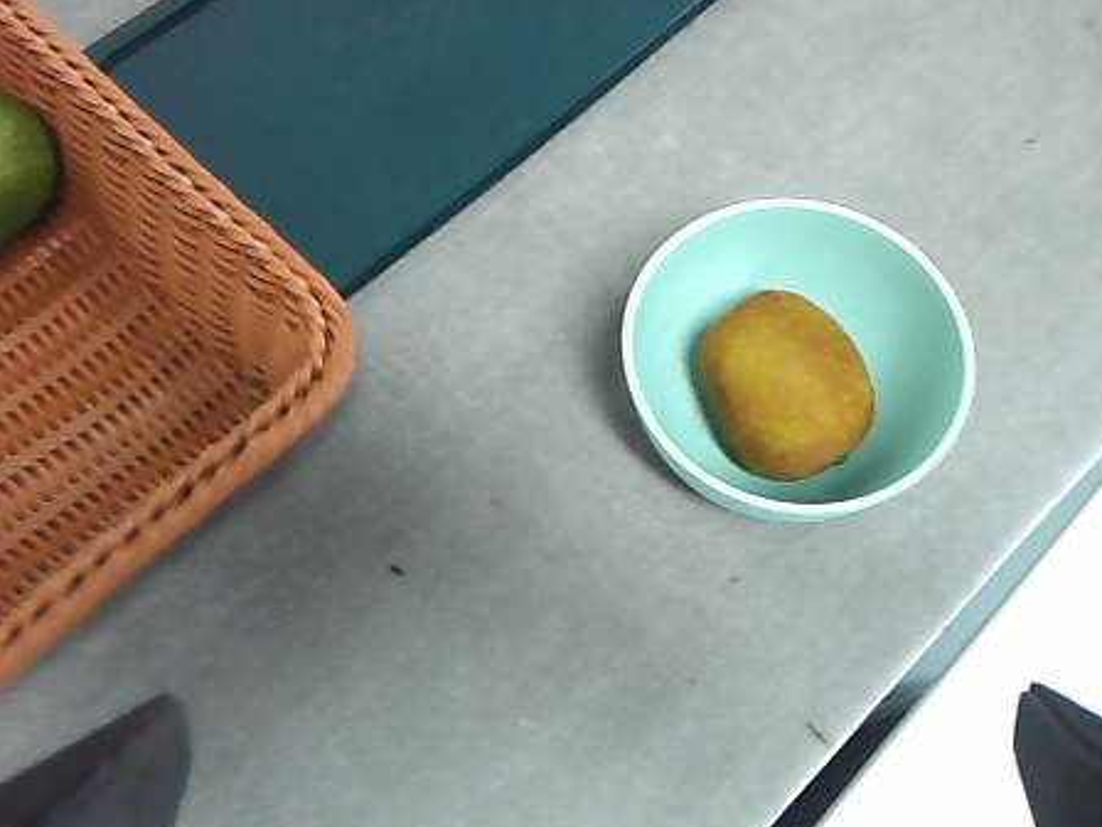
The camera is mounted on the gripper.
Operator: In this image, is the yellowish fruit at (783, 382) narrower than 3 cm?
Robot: no
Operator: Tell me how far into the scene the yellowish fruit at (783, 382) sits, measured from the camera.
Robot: Approximately 388 mm.
